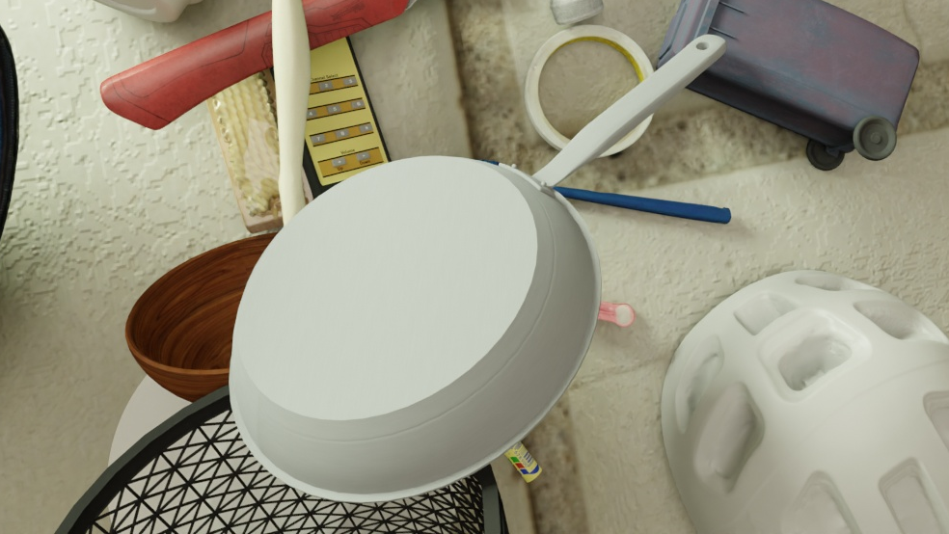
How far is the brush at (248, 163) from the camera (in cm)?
58.3
